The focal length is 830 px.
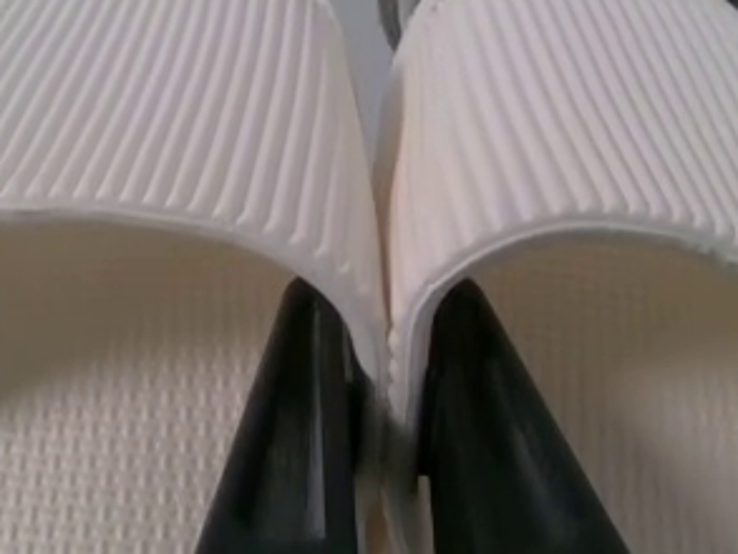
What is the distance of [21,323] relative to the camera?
0.20 m

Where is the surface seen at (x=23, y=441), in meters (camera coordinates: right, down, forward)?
(-0.080, 0.038, 0.184)

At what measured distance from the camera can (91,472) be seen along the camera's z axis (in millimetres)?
183

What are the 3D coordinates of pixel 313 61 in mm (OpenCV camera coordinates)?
(-13, -47, 185)

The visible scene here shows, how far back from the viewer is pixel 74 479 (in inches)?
7.11

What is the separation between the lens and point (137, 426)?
192 millimetres

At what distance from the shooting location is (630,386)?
182mm

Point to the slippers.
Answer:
[152, 157]

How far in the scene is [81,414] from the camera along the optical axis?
191 mm

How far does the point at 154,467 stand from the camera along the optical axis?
18.6 centimetres

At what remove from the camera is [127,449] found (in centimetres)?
18.8
